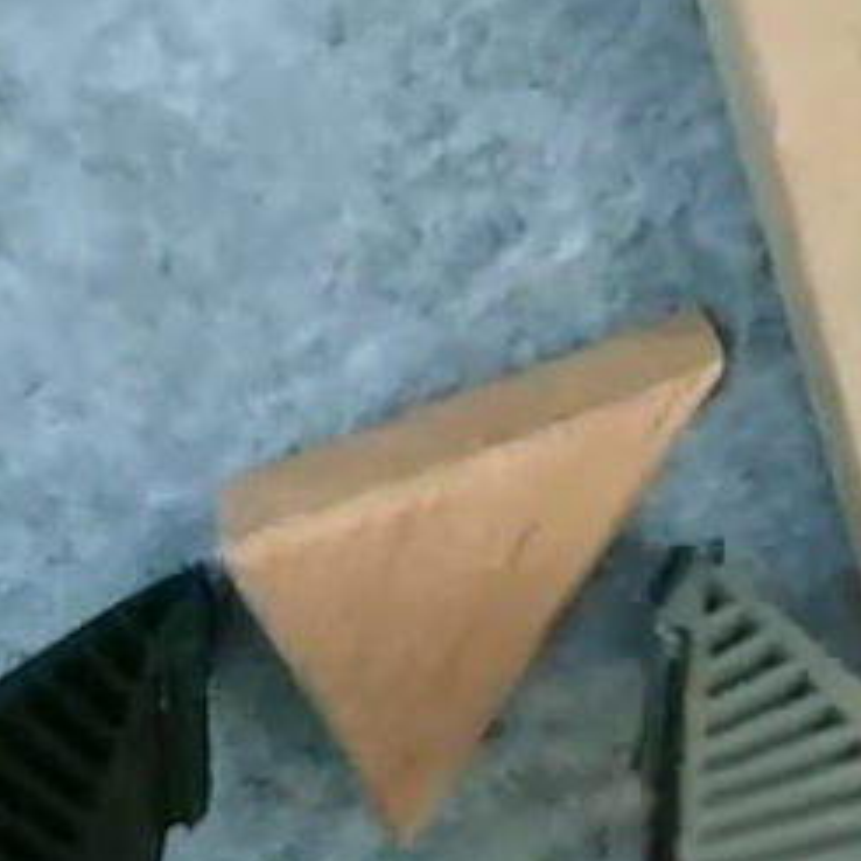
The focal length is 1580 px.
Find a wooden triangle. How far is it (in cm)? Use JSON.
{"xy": [411, 554], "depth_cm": 10.5}
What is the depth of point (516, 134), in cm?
9.7
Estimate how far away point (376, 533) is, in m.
0.10
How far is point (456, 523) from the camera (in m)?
0.10
